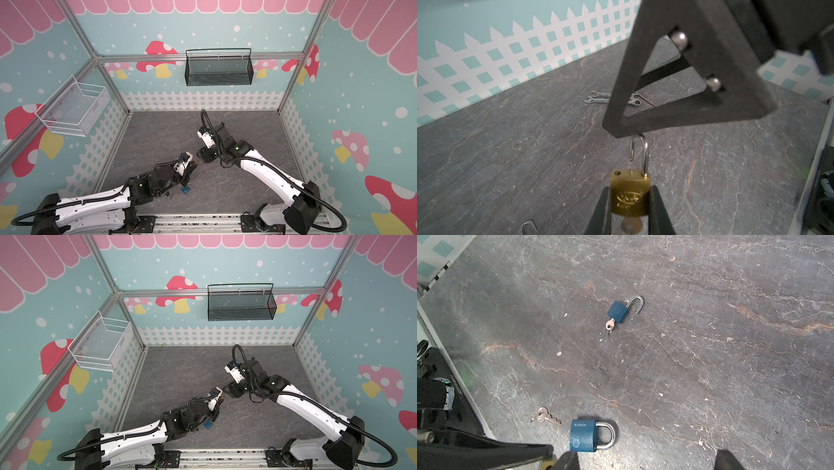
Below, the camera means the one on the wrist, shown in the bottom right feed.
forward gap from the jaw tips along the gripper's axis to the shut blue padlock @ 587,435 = 16 cm.
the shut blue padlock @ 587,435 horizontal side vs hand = Left.
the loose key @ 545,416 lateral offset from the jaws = Left by 15 cm.
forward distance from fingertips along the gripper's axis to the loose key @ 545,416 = 20 cm.
